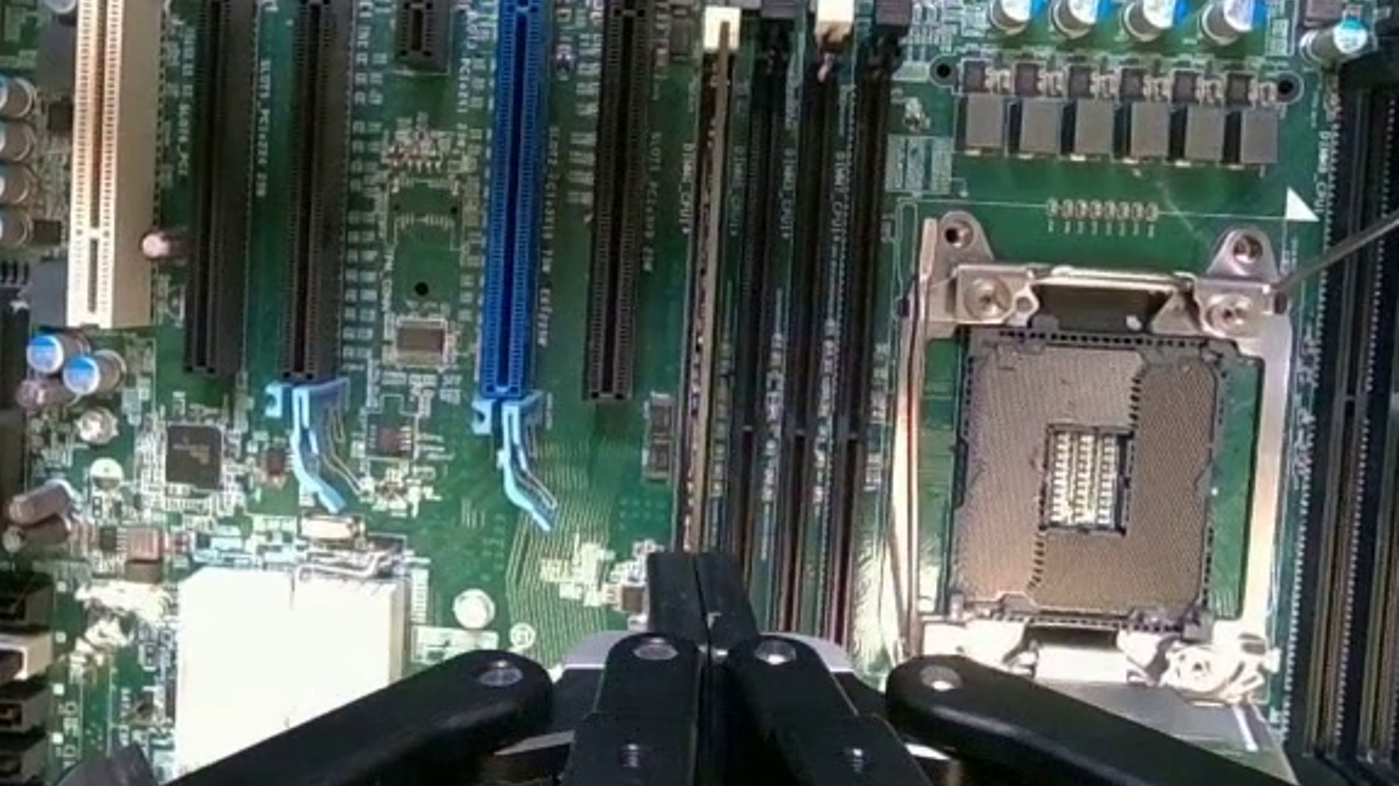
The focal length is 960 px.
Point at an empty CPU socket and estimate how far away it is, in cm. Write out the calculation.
Location: (1096, 470)
Endpoints: (1079, 618), (1095, 336)
Apparent size = √((1095 - 1079)² + (618 - 336)²) = 282 px
True size ≈ 5.6 cm
Distance from the camera = focal length · true size / apparent size = 960 · 5.6 / 282 = 19.1 cm
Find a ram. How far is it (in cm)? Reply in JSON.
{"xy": [706, 300], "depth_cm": 19.2}
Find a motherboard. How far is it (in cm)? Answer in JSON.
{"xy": [424, 239], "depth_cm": 19.7}
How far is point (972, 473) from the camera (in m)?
0.190
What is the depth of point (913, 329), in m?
0.187
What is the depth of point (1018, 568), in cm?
19.0
